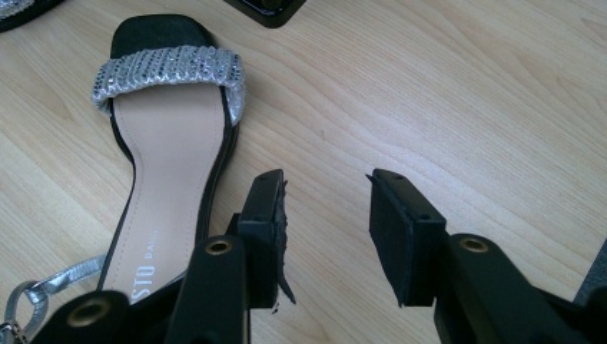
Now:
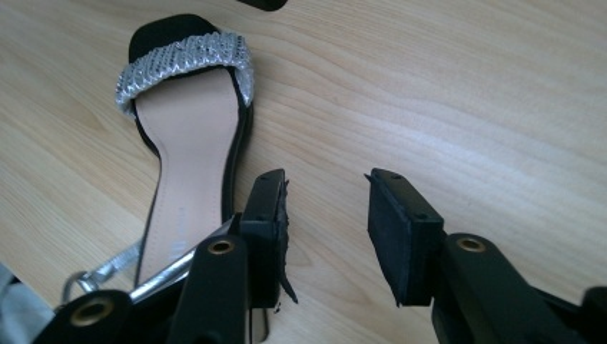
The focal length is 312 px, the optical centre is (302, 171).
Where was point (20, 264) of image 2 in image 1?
out of view
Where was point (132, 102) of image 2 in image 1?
[110, 100]
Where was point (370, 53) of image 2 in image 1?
[361, 92]
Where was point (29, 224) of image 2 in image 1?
out of view
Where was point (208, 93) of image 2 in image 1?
[194, 105]
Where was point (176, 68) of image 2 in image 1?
[165, 77]
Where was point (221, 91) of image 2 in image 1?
[209, 105]
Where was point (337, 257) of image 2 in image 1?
[302, 291]
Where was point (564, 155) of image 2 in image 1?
[520, 223]
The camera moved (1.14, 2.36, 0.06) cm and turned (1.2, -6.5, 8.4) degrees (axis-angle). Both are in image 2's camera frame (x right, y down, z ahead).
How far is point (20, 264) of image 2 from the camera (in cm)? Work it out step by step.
In image 1: out of view, so can't triangulate
Depth: about 22.5 cm
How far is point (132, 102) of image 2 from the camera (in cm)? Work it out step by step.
In image 1: (110, 100)
Lens distortion: small
Corrected for the turn = (110, 100) rotated by (-1.2, 6.5, -8.4) degrees = (149, 135)
Shift in y = 135 - 102 = 33 px
Pixels from centre = 135 - 171 = -36 px
Depth = (focal length * move down - pixels from centre * move ahead) / shift = (312 * 2.36 - (-36) * 0.06) / 33 = (736.32 - (-2.16)) / 33 = 738.48 / 33 = 22.4 cm
